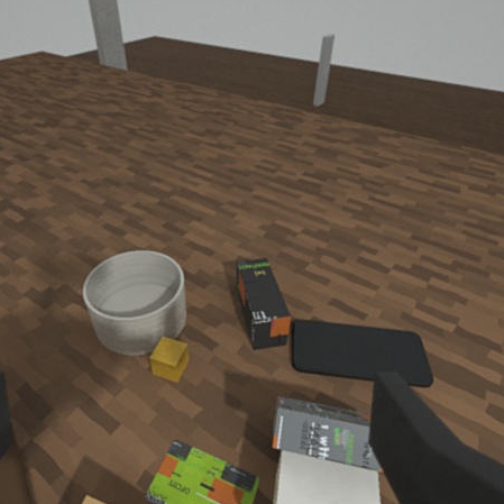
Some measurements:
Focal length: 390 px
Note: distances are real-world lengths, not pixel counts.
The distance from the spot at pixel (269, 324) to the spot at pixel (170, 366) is 0.115 m.
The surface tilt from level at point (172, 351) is 0 deg.
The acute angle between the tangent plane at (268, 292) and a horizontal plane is 0 deg.
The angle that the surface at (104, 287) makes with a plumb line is 1 deg.
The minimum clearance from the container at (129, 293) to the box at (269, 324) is 0.069 m.
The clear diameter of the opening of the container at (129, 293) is 0.108 m.
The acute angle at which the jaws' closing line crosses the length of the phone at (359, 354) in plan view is 8 deg.
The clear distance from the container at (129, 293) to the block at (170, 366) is 0.007 m.
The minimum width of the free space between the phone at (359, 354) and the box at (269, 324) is 0.006 m.
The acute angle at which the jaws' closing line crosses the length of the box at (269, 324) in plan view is 79 deg.
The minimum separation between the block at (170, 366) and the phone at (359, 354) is 0.115 m.
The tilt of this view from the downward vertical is 51 deg.
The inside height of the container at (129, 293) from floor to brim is 0.056 m.
